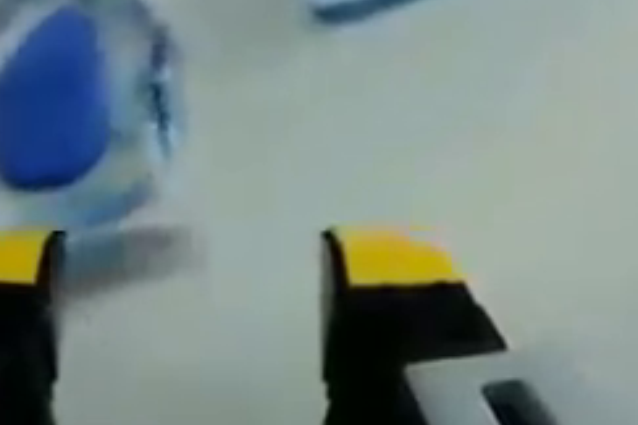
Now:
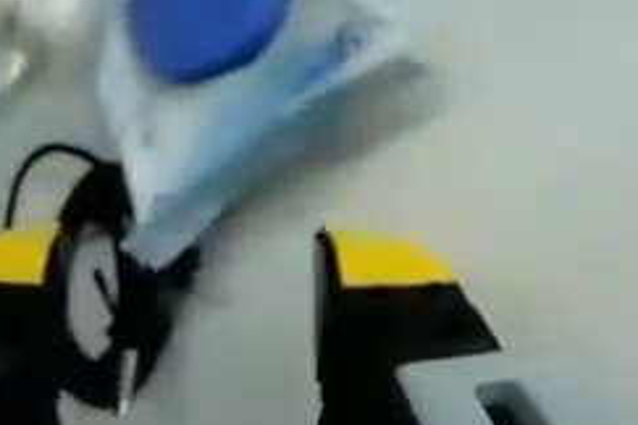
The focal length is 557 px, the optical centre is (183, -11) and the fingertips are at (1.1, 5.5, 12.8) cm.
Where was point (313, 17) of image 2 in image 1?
[117, 169]
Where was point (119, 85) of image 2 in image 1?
out of view
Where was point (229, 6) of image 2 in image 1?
[60, 132]
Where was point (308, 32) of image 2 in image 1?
[110, 180]
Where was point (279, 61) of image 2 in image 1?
[82, 195]
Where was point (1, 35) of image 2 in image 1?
out of view
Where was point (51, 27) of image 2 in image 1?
out of view
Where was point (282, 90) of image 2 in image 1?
[79, 220]
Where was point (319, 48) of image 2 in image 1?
[114, 196]
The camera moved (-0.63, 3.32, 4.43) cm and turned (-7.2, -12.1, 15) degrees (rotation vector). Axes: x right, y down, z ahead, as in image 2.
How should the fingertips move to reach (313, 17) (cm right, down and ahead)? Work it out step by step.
Same point in image 1: (117, 169)
Lens distortion: too large to triangulate
Depth by eye ≈ 16.8 cm
Right of the camera = (x - centre x) * depth / focal length = (313 - 183) * 16.8 / 557 = 3.9 cm
Down from the camera = (y - centre y) * depth / focal length = (17 - (-11)) * 16.8 / 557 = 0.8 cm
Offset = (right, down, depth) - fingertips = (3.9, 0.8, 16.8) - (1.1, 5.5, 12.8) = (2.8, -4.7, 4.0) cm
Would closing now pinch that exact spot? no
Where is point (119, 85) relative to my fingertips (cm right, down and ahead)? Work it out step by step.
Same point in image 1: out of view, so can't triangulate
Depth by eye ≈ 24.0 cm
Right of the camera = (x - centre x) * depth / focal length = (119 - 183) * 24.0 / 557 = -2.8 cm
Down from the camera = (y - centre y) * depth / focal length = (85 - (-11)) * 24.0 / 557 = 4.1 cm
Offset = (right, down, depth) - fingertips = (-2.8, 4.1, 24.0) - (1.1, 5.5, 12.8) = (-3.9, -1.4, 11.2) cm
Would closing now pinch that exact spot? no
